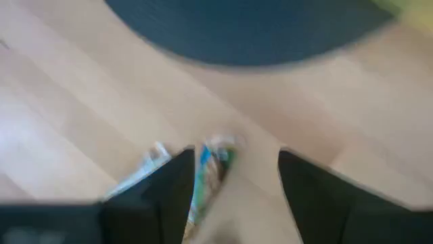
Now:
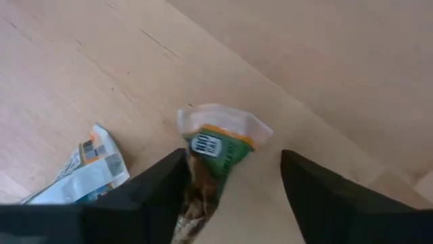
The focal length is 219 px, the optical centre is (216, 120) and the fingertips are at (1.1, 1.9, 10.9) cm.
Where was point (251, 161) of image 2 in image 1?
[247, 159]
